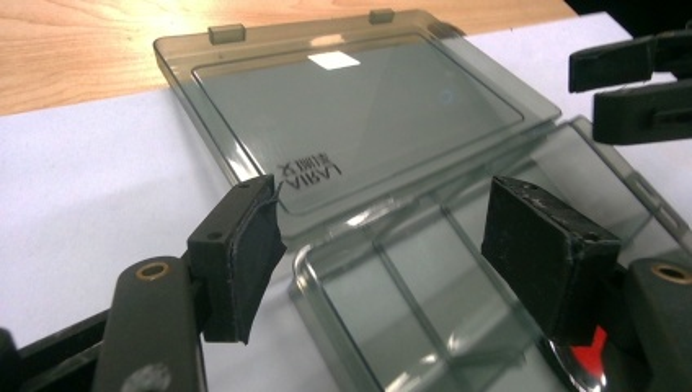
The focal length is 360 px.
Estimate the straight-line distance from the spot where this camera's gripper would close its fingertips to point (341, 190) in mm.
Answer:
66

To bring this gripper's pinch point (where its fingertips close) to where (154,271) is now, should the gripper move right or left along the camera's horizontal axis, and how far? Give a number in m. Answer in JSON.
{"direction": "left", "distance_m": 0.046}

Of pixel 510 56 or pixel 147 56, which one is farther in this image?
pixel 510 56

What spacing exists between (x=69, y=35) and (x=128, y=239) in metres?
0.139

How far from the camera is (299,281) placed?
0.372 ft

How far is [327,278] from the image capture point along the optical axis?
15.3cm

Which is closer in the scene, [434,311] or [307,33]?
[434,311]

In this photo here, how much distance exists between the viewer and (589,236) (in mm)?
66

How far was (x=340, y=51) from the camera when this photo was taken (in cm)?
23.0

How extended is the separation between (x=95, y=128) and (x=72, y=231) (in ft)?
0.158

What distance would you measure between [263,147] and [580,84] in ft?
0.630

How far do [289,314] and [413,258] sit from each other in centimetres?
6.5

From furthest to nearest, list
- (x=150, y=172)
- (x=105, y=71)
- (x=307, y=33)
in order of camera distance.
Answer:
(x=307, y=33) > (x=105, y=71) > (x=150, y=172)

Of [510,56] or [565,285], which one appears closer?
[565,285]

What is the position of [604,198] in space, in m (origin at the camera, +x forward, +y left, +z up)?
(0.213, -0.156, -0.001)

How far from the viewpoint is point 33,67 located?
179 mm

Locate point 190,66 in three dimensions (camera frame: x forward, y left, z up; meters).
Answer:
(0.185, 0.082, 0.068)

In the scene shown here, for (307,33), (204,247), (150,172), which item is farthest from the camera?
(307,33)

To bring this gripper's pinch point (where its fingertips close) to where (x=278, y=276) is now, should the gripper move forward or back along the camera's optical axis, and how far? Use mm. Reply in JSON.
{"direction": "forward", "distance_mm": 36}

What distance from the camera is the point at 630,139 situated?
14.7 cm

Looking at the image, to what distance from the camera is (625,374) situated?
60 mm

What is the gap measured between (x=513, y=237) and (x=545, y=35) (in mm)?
340

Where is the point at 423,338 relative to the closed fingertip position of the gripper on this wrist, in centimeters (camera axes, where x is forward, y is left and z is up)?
(4.2, -2.4, -6.0)

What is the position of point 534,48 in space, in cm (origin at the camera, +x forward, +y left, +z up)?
(31.9, -17.1, 13.4)

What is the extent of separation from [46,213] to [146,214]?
33mm

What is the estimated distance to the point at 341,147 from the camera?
192 millimetres

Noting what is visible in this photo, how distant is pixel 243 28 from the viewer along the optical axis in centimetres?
20.5
